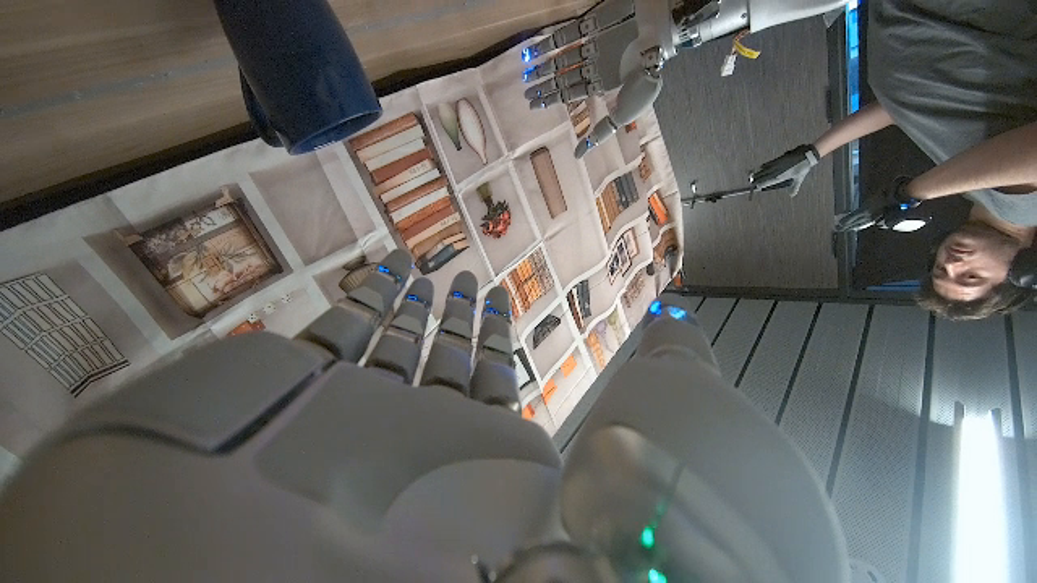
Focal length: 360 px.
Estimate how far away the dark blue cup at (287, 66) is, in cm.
26.6
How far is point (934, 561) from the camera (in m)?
1.033
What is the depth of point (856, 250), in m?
1.788
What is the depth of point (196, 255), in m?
0.498
